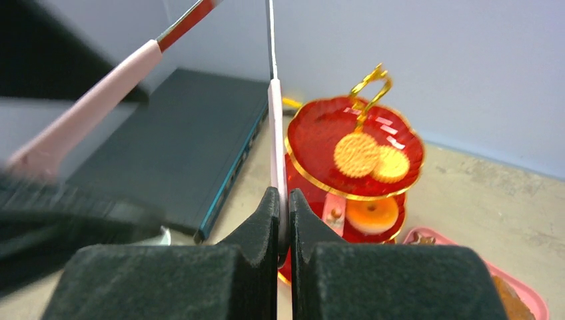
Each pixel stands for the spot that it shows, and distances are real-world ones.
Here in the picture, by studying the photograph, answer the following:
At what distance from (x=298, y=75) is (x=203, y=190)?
38.5 cm

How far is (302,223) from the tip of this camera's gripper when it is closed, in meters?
0.05

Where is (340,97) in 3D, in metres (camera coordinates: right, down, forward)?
(0.069, -0.087, 0.376)

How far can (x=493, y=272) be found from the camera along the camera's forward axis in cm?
48.0

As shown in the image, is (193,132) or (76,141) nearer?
(76,141)

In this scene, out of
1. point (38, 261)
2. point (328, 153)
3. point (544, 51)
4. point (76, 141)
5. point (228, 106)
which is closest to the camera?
point (38, 261)

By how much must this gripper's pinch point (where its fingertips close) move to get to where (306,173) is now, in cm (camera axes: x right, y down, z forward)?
(2.1, -0.7, 15.4)

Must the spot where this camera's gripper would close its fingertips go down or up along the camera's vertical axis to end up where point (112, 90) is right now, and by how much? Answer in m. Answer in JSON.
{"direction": "up", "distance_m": 0.053}

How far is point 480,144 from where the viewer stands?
662mm

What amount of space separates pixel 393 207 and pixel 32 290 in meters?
0.56

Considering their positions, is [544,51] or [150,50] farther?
[544,51]

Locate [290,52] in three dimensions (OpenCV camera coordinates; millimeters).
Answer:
(7, -271, 697)

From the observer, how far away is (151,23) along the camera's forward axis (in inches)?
27.69

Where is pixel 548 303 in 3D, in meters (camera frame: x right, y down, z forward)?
(0.409, 0.217, 0.451)

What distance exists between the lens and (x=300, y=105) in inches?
30.20

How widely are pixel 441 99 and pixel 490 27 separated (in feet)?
0.52

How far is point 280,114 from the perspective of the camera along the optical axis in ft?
0.50

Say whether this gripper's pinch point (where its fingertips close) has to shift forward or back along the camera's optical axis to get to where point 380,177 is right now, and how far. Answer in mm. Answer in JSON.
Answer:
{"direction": "forward", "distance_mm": 166}

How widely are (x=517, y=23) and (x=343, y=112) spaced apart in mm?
392

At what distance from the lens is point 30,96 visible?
14.5 centimetres

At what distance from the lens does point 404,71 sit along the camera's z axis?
0.62m

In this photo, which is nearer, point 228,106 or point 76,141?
point 76,141

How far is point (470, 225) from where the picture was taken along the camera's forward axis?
1.774 ft

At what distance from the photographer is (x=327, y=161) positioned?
1.119ft

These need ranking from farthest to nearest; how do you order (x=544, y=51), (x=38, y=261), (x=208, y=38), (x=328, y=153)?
(x=208, y=38), (x=544, y=51), (x=328, y=153), (x=38, y=261)

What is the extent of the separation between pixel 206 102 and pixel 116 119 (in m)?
0.22

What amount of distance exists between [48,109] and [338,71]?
604 mm
